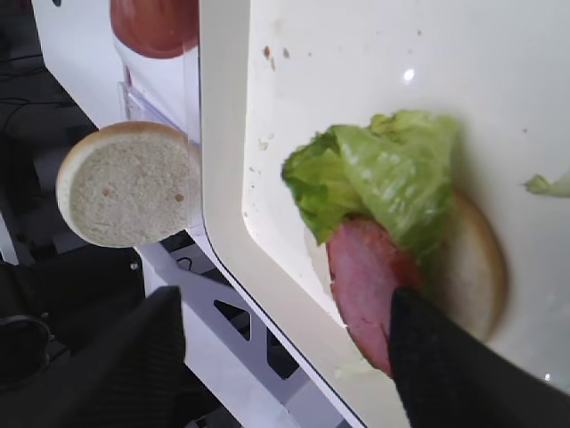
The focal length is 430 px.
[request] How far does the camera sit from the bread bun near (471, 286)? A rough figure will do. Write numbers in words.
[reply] one hundred forty-four millimetres
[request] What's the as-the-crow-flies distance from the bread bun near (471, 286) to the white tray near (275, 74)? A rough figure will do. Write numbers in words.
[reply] one hundred thirty-three millimetres
